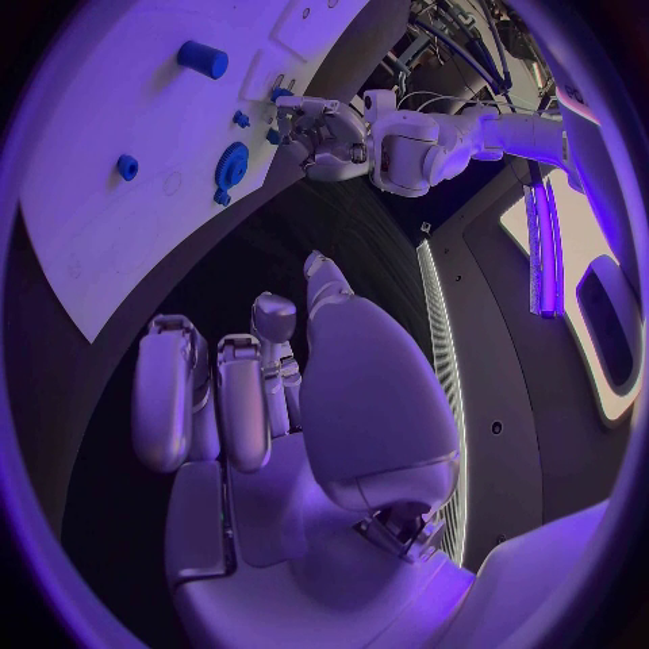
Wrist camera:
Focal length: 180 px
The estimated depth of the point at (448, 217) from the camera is two hundred twenty-six centimetres.
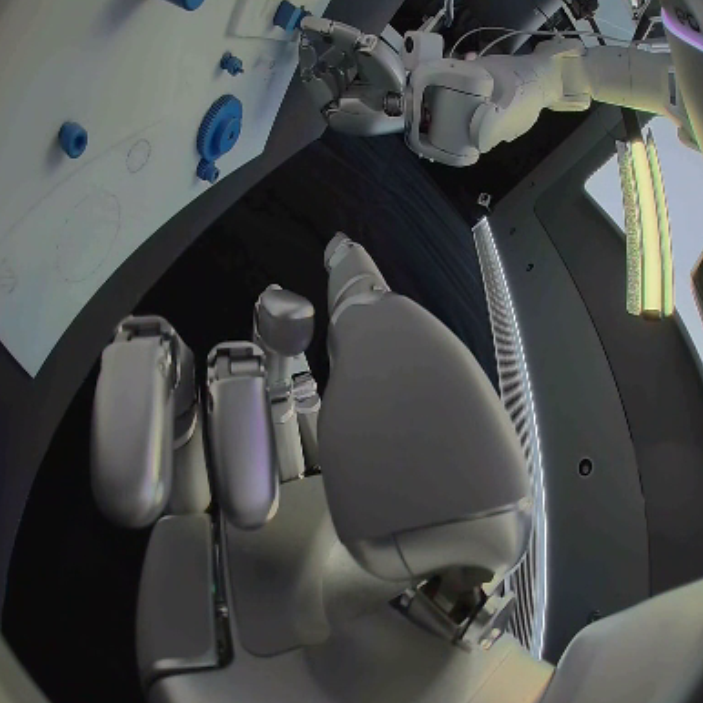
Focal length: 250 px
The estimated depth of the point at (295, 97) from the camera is thirty-three centimetres.
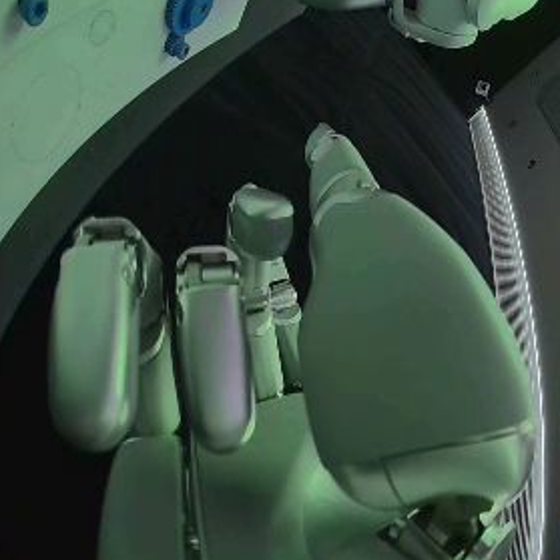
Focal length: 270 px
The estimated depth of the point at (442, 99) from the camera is two hundred centimetres.
